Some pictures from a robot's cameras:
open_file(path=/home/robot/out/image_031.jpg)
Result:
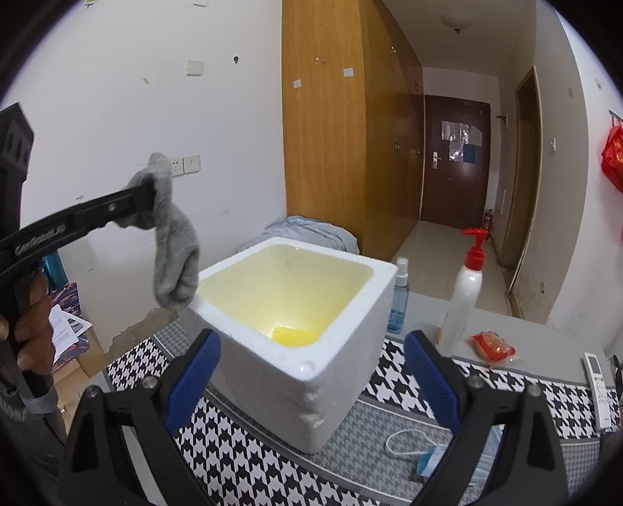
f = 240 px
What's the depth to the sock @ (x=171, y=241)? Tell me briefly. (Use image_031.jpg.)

Close to 0.152 metres.

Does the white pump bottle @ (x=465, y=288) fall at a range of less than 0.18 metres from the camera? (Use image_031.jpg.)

no

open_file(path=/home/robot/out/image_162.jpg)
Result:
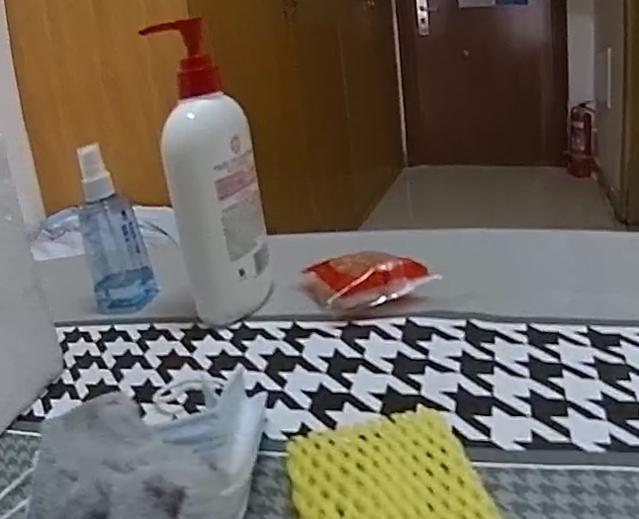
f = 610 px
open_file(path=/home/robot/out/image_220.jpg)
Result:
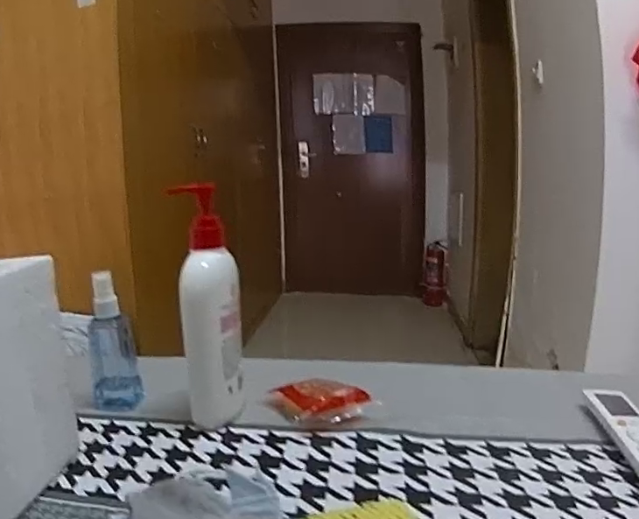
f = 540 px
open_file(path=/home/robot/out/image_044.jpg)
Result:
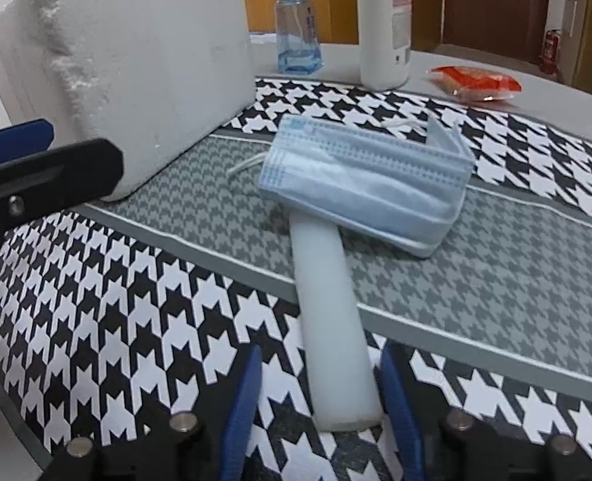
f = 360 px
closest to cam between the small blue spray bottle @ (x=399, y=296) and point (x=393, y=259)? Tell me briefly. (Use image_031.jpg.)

Closer: the small blue spray bottle @ (x=399, y=296)

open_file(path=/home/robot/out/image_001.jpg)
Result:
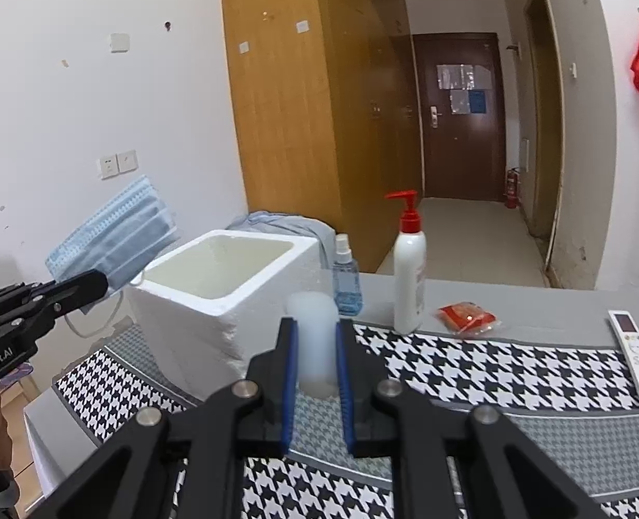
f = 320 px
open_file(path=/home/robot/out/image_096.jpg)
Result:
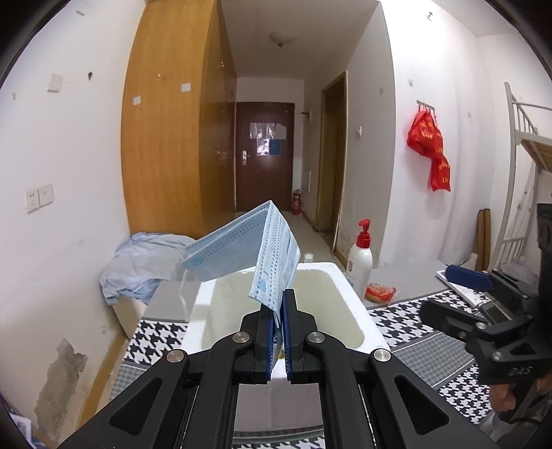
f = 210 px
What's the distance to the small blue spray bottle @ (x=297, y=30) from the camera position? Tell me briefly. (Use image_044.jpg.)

0.336 metres.

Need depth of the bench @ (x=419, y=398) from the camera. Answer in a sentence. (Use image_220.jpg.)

The depth is 0.488 metres.

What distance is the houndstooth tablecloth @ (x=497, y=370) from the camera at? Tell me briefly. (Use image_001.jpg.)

Looks like 0.340 metres.

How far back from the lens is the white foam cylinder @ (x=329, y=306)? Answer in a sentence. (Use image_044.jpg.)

The camera is 0.135 metres from the white foam cylinder @ (x=329, y=306).

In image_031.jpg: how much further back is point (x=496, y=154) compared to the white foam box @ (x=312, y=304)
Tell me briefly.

Around 2.067 metres deeper.

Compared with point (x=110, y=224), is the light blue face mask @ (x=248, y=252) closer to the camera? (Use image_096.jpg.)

yes

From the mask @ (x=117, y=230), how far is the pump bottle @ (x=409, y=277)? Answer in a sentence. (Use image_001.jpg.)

The distance is about 0.337 metres.

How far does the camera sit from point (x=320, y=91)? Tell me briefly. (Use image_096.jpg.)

Roughly 2.405 metres.

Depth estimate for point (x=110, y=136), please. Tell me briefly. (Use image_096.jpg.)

Maybe 0.905 metres.

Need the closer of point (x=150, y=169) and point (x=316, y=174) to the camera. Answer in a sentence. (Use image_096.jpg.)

It's point (x=150, y=169).

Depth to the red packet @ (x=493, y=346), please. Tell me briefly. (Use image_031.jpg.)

About 0.284 metres from the camera.

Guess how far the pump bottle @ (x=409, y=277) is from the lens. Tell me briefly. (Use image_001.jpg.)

About 0.401 metres from the camera.

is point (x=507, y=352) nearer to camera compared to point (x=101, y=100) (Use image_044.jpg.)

yes

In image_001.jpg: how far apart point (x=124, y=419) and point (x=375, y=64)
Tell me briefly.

approx 2.287 metres

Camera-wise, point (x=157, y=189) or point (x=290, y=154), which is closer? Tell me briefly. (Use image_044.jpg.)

point (x=290, y=154)

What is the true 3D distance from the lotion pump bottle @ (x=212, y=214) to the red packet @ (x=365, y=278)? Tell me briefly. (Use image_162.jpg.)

roughly 0.102 metres

